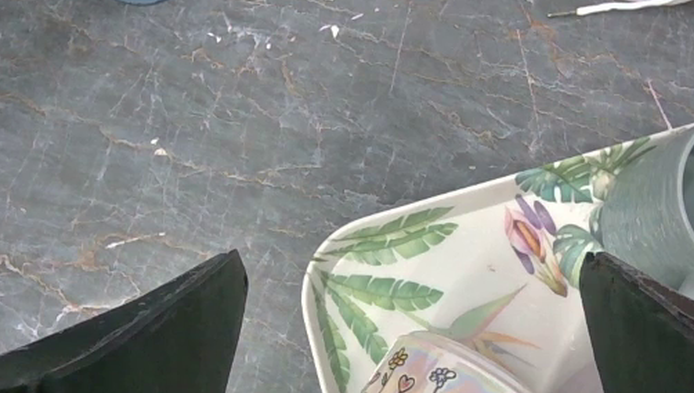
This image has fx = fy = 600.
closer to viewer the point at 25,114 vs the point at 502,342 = the point at 502,342
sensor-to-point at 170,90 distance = 37.7 centimetres
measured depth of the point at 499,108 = 36.1 centimetres
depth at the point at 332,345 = 32.9 centimetres
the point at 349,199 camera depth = 35.4 centimetres
